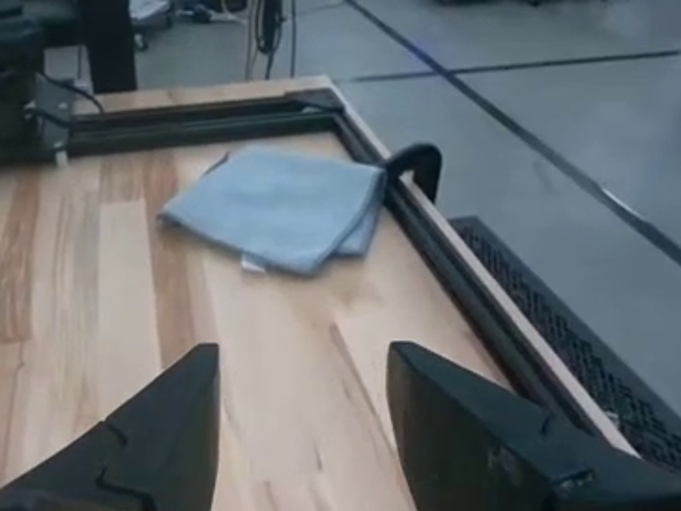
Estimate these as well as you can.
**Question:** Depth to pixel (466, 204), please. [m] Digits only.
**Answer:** 2.22

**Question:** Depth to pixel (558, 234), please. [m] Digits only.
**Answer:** 2.11

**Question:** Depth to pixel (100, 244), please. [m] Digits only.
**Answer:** 0.51

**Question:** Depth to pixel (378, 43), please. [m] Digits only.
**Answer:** 3.59

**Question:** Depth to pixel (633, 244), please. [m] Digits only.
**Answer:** 2.09

